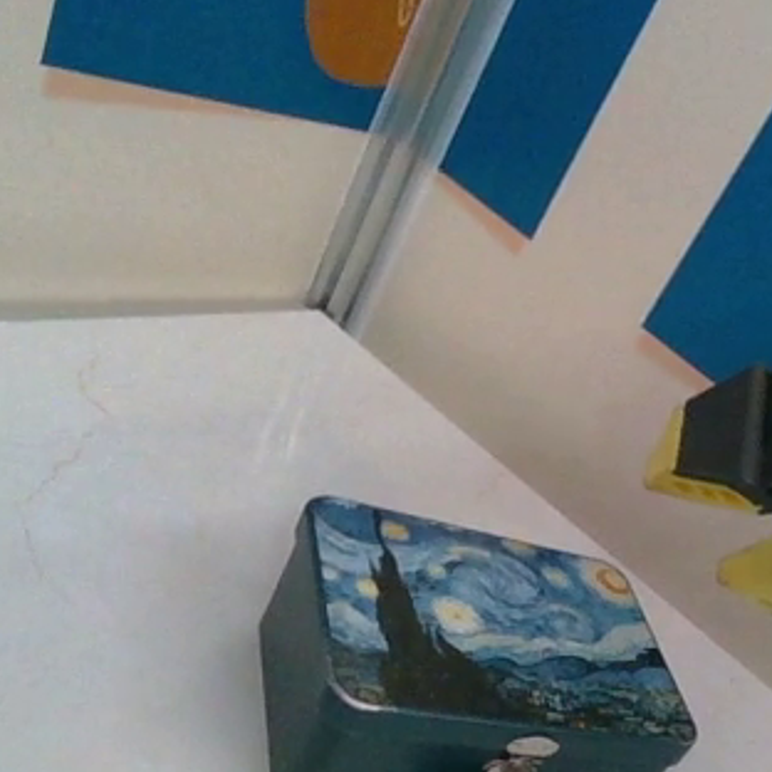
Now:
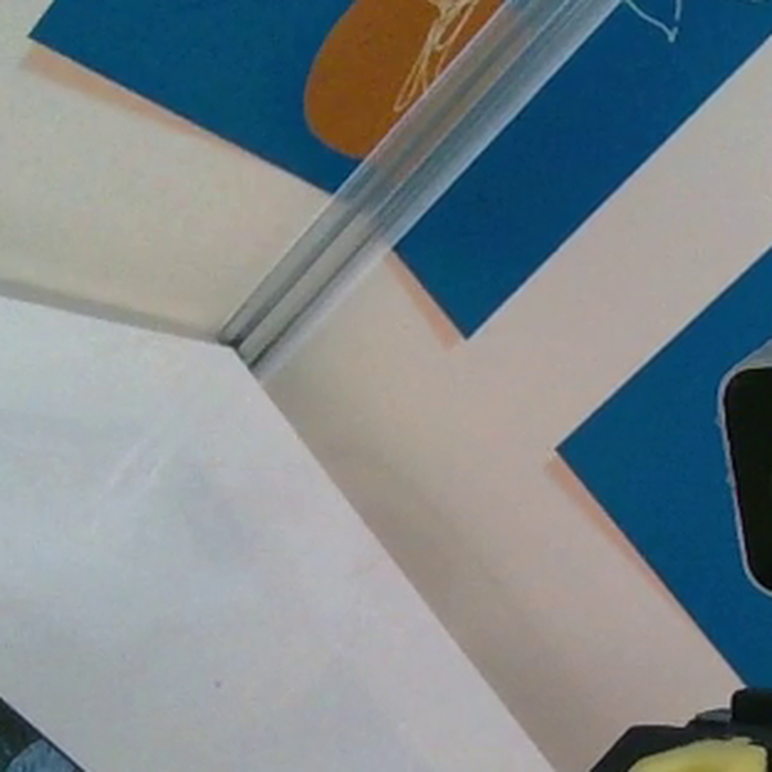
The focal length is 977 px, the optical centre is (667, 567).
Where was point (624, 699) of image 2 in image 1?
hidden
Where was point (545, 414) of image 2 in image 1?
[624, 293]
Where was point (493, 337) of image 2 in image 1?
[554, 230]
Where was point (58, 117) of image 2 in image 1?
[94, 134]
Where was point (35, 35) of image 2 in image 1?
[47, 61]
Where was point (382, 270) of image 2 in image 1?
[435, 194]
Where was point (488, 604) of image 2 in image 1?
[616, 495]
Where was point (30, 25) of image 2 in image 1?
[39, 52]
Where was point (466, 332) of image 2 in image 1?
[528, 233]
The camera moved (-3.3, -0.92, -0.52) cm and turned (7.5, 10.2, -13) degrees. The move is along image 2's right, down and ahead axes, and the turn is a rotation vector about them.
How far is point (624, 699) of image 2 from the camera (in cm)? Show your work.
Match in image 1: hidden, so can't triangulate
Depth ≈ 72.9 cm
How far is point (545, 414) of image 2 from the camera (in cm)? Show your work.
Match in image 1: (624, 293)
Lens distortion: small
With the camera's turn undone = (624, 293) rotated by (-7.5, -10.2, 13) degrees = (500, 400)
Parallax in x = 500 − 545 = -45 px
Pixels from centre = 500 − 667 = -167 px
Depth = (focal length × move right − pixels from centre × move ahead) / parallax = (977 × (-3.3) − (-167) × (-0.52)) / (-45) = (-3224.1 − 86.84) / (-45) = -3310.94 / (-45) = 73.6 cm
